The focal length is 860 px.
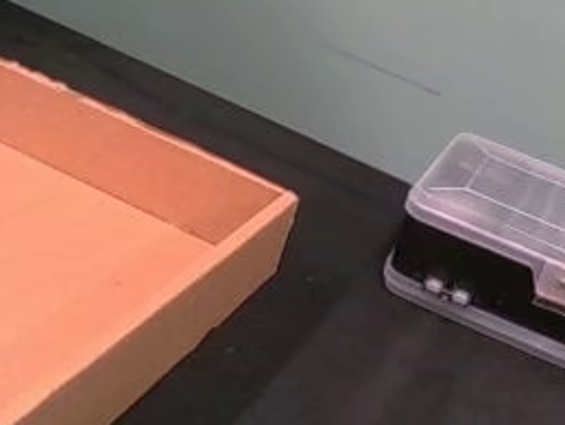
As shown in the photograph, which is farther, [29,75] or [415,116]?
[415,116]

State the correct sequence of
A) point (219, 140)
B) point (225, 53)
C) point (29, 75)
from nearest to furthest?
point (29, 75) < point (219, 140) < point (225, 53)

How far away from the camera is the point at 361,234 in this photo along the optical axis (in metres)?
0.421

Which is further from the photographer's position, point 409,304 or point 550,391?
point 409,304

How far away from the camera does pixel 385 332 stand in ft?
1.178

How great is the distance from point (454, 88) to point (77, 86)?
35.5 centimetres

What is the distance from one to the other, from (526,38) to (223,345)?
1.484 feet

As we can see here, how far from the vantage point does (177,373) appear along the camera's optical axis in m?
0.315

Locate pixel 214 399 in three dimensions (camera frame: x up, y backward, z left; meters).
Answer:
(-0.065, -0.308, 0.022)

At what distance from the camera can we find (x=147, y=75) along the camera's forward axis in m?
0.513

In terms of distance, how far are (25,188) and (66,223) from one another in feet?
0.096

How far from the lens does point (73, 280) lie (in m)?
0.345

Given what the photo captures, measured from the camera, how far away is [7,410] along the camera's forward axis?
9.05 inches

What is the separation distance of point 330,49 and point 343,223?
1.242ft

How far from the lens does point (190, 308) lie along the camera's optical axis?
0.304 meters

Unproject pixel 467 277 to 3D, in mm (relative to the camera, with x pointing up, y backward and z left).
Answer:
(-28, -363, -80)

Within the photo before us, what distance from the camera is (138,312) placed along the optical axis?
0.274 m

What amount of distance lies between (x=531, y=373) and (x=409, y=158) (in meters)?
0.435

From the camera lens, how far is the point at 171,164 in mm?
380

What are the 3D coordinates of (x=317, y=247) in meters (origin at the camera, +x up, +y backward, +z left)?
(-0.016, -0.404, -0.017)

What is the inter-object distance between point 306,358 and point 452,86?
0.445 meters

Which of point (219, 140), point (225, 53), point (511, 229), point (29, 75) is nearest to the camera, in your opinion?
point (511, 229)
